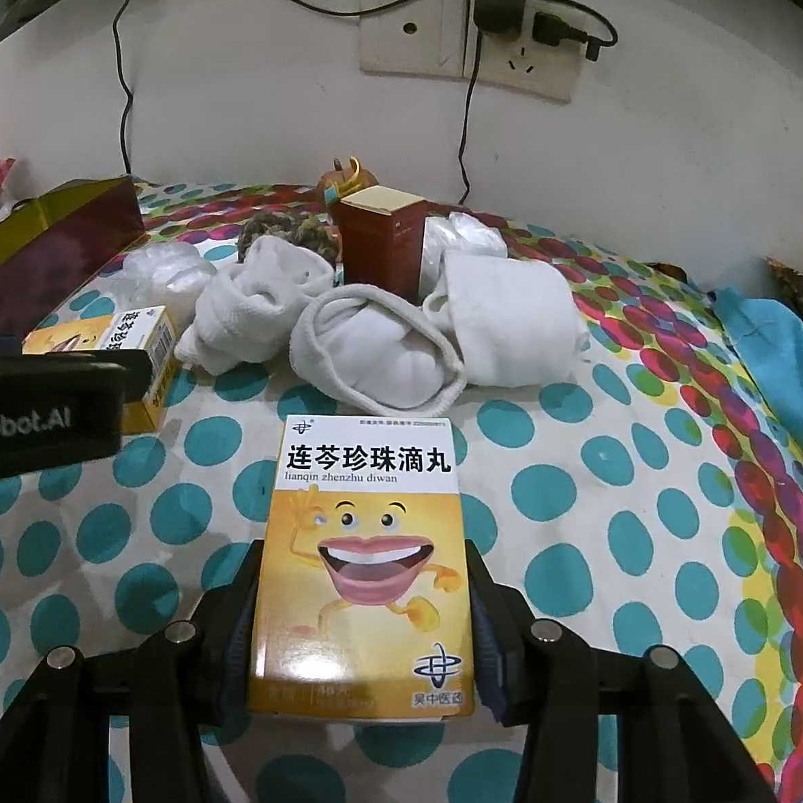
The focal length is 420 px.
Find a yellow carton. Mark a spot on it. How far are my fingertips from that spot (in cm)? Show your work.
Where the fingertips would meet: at (365, 560), depth ≈ 12.9 cm
Yellow carton: at (361, 622), depth ≈ 8.8 cm
Forward = object depth - fingertip depth = 8.8 - 12.9 = -4.1 cm
Right of the fingertips ≈ -0.1 cm
Down from the fingertips ≈ 0.3 cm
Total distance = sqrt(forward^2 + right^2 + down^2) = sqrt((-4.1)^2 + (-0.1)^2 + 0.3^2) = 4.1 cm
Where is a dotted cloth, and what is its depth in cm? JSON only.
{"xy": [645, 499], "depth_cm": 14.0}
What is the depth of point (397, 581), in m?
0.09
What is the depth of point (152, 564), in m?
0.12
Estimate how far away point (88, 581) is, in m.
0.12
